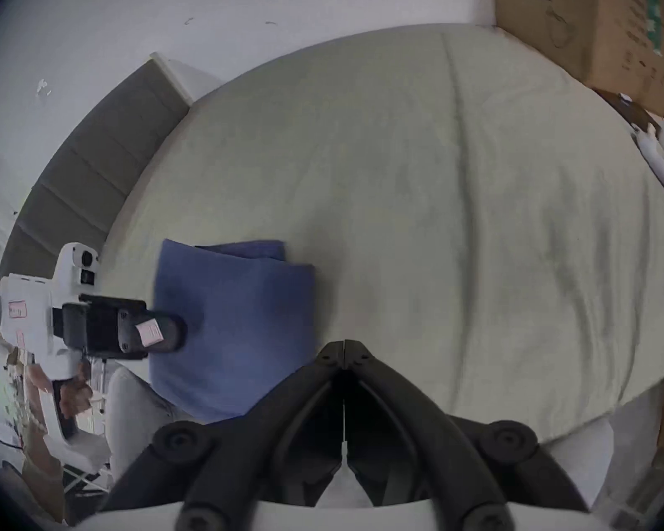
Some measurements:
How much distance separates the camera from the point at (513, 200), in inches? It's 7.9 inches away.
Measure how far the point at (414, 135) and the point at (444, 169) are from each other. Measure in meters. Just about 0.078 meters.
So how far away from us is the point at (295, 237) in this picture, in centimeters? The point at (295, 237) sits about 27.4 centimeters away.
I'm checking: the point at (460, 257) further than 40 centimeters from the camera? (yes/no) no
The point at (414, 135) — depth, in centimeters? The camera is 27.9 centimeters from the point at (414, 135).
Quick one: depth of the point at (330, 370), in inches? Around 3.1 inches.
